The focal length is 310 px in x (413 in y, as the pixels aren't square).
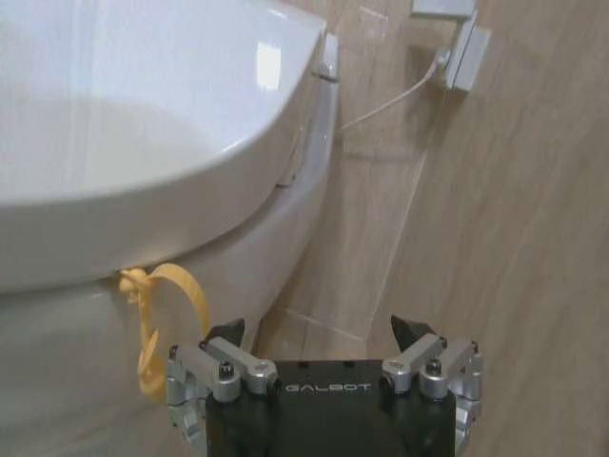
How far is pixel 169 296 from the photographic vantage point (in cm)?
22.3

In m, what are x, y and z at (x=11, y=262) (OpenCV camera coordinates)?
(-0.157, 0.011, 0.163)

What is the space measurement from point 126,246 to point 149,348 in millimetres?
55

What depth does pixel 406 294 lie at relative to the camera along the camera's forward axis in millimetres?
632

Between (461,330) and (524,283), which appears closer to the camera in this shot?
(524,283)

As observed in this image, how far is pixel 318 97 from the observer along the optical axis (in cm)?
56.3

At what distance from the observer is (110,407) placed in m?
0.233

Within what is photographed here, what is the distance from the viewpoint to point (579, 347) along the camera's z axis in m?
0.243

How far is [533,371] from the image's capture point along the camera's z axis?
28.1 cm

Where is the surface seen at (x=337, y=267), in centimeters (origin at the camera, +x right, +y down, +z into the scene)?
(7.9, 6.2, 77.4)

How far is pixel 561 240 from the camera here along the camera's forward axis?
288 millimetres

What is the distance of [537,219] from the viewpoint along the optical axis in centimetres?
32.8

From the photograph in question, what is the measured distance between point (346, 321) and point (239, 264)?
522 millimetres

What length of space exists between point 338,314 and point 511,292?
1.637 feet

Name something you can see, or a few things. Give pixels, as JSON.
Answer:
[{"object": "yellow tie", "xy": [156, 319]}, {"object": "toilet lid", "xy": [133, 105]}]

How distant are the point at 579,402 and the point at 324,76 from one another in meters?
0.491

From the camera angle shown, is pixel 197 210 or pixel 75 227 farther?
pixel 197 210
